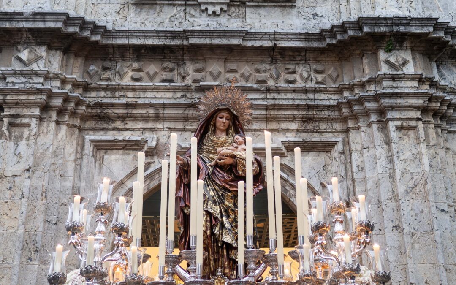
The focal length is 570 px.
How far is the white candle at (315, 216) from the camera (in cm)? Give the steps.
Edges: (313, 208), (315, 222)
Actual size ≈ 9.8 cm
Apparent size = sqrt((315 - 313)^2 + (222 - 208)^2) = 14 px
Distance from the camera = focal length * actual size / apparent size = 570 * 9.8 / 14 = 399.0 cm
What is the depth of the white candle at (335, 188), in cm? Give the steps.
Edges: (334, 177), (336, 201)
Actual size ≈ 17.0 cm
Apparent size = sqrt((336 - 334)^2 + (201 - 177)^2) = 24 px
Distance from the camera = focal length * actual size / apparent size = 570 * 17.0 / 24 = 403.8 cm
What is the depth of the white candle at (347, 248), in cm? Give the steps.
Edges: (345, 234), (349, 264)
Actual size ≈ 18.4 cm
Apparent size = sqrt((349 - 345)^2 + (264 - 234)^2) = 30 px
Distance from the camera = focal length * actual size / apparent size = 570 * 18.4 / 30 = 349.6 cm
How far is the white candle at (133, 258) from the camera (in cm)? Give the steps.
Edges: (134, 245), (134, 274)
Actual size ≈ 17.8 cm
Apparent size = 274 - 245 = 29 px
Distance from the camera = focal length * actual size / apparent size = 570 * 17.8 / 29 = 349.9 cm
